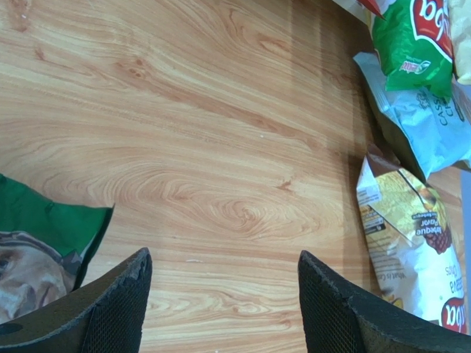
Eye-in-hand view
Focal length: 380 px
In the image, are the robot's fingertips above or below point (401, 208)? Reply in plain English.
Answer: The robot's fingertips appear below point (401, 208) in the image.
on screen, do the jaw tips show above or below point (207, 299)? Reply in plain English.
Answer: The jaw tips appear above point (207, 299) in the frame.
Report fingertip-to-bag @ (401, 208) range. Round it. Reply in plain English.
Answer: The gap between the jaw tips and the bag @ (401, 208) is about 0.35 m.
